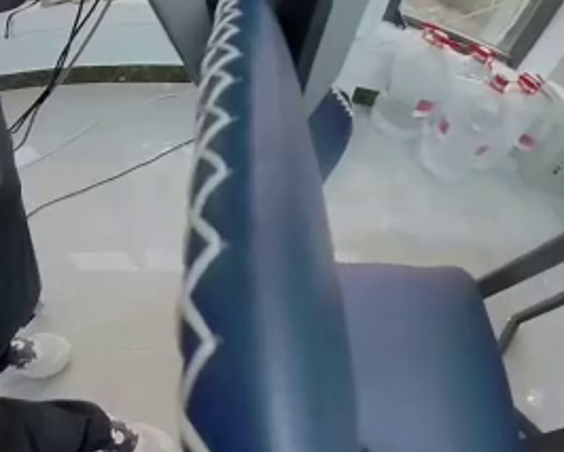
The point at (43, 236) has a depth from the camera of 94.2 centimetres.
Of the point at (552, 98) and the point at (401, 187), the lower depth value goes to the point at (552, 98).
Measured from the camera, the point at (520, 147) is 154.6 centimetres away.
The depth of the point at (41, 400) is 68.5 centimetres.
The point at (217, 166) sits 7.9 centimetres from the camera.
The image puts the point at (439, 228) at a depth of 124.2 centimetres.
